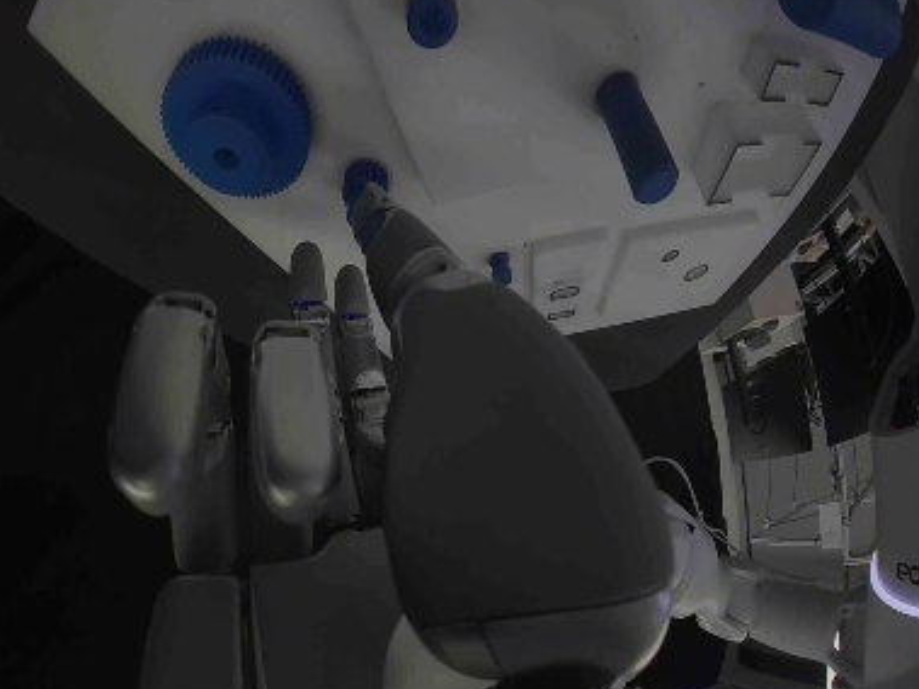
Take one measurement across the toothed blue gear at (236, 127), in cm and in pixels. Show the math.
Real span: about 5.2 cm
Endpoints: (236, 37), (236, 195)
Span in pixels = 195 - 37 = 158 px
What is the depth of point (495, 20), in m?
0.08
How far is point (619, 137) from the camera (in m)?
0.09
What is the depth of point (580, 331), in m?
0.33
